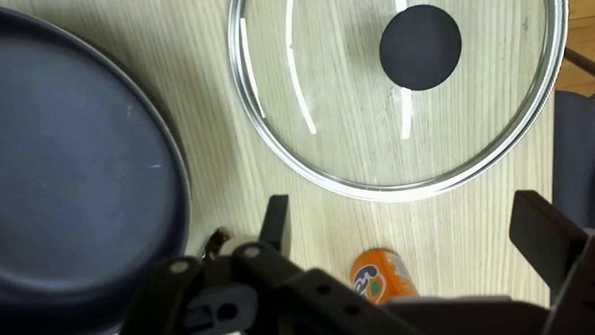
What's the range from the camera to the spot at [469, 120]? approx. 365 millimeters
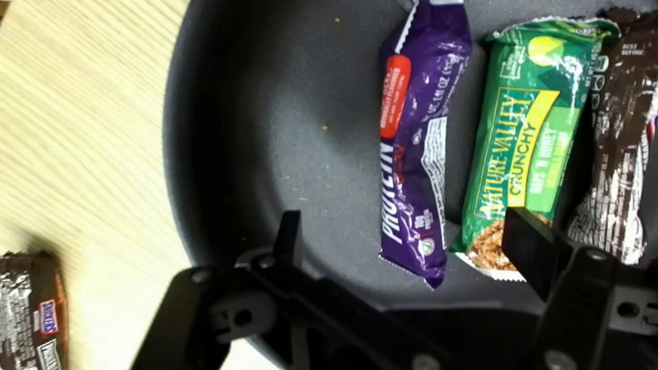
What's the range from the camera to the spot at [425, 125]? approx. 172 millimeters
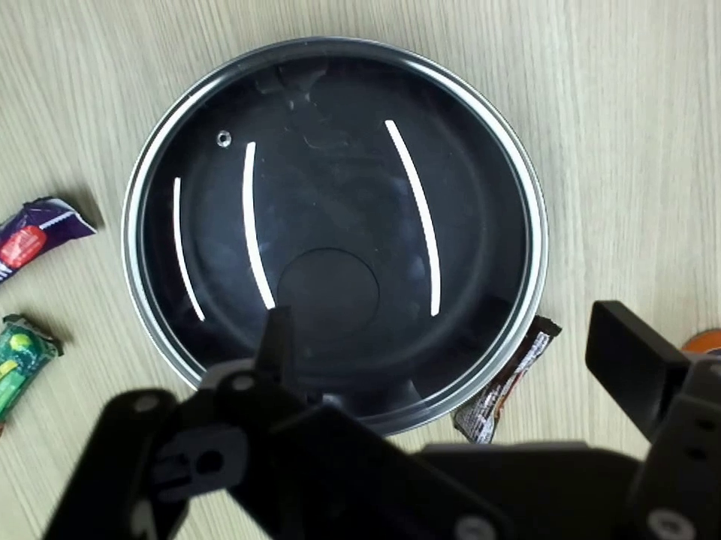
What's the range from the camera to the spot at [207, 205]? approx. 408 millimeters
